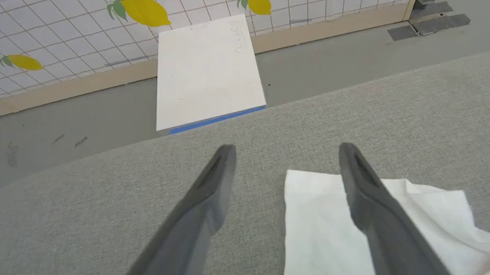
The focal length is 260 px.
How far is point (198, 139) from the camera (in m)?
0.243
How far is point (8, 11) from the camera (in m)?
0.512
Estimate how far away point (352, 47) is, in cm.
75.0
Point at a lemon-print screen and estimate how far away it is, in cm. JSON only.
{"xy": [96, 3], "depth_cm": 54.7}
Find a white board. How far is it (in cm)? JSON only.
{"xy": [206, 70], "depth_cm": 57.1}
